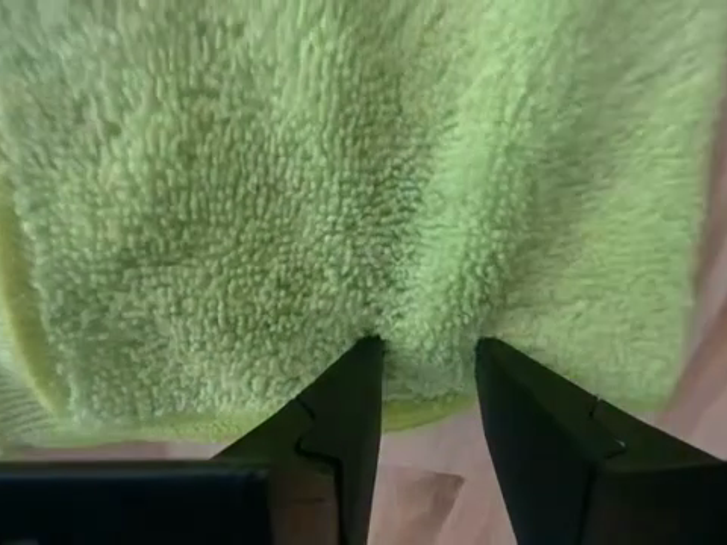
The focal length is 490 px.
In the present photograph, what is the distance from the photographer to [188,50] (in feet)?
0.29

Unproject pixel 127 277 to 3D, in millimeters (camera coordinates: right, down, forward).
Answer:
(-47, 1, 101)

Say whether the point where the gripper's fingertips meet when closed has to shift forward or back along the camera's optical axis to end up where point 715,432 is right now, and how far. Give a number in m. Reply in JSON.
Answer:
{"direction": "forward", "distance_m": 0.020}

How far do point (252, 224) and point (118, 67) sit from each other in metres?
0.04

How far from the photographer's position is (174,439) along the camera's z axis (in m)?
0.12

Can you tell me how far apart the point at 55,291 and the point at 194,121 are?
45mm

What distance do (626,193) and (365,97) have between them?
57 mm

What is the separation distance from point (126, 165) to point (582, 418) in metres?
0.09

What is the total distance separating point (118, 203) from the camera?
0.10 metres

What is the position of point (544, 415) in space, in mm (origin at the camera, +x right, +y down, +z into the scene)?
(26, 21, 69)

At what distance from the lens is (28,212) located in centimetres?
9.6

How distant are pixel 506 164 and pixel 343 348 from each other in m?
0.05

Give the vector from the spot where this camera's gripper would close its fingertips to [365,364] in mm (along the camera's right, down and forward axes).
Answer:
(-16, -3, -20)

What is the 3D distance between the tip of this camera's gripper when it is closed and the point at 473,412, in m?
0.02

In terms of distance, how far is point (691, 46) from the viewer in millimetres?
89

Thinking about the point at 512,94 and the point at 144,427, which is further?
the point at 144,427

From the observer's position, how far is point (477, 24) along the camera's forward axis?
0.09m

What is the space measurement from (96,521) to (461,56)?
0.09 meters

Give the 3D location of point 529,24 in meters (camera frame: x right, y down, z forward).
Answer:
(0.030, -0.044, 0.086)

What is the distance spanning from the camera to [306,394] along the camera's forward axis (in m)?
0.08

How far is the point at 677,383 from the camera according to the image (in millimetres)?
121

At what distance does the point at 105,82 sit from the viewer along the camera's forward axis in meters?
0.09

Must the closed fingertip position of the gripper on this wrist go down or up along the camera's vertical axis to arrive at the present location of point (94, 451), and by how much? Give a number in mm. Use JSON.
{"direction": "down", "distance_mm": 22}

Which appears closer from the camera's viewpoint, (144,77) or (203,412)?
(144,77)
